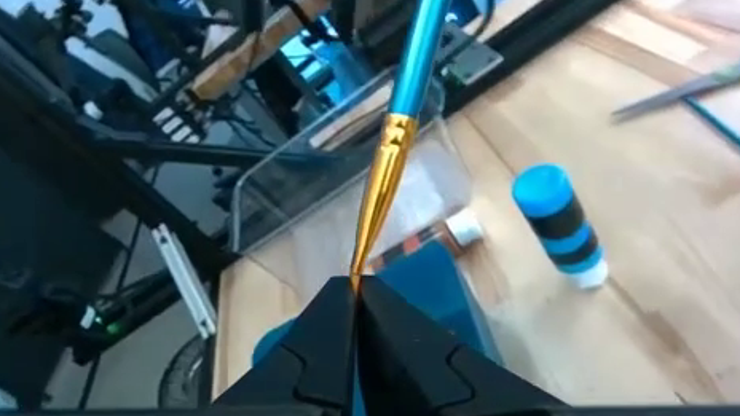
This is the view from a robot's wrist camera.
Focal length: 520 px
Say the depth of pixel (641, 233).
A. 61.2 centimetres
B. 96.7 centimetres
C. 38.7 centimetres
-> C. 38.7 centimetres
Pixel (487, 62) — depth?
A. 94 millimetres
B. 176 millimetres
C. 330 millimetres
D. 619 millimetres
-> D. 619 millimetres
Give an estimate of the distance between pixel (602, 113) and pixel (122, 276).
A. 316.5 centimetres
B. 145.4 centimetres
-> A. 316.5 centimetres
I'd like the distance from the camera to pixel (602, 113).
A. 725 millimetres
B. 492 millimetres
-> B. 492 millimetres
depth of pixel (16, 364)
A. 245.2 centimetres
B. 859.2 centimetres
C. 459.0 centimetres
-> A. 245.2 centimetres
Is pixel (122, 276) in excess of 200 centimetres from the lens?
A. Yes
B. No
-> A. Yes
